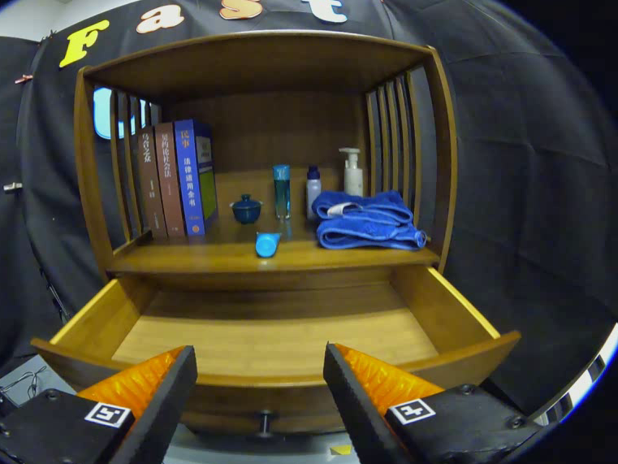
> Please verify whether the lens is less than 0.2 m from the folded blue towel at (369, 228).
no
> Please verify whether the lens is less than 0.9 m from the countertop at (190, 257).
yes
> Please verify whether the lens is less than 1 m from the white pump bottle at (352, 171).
yes
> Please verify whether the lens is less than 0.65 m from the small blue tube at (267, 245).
yes
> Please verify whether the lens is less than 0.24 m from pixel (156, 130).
no
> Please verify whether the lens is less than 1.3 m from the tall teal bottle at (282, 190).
yes
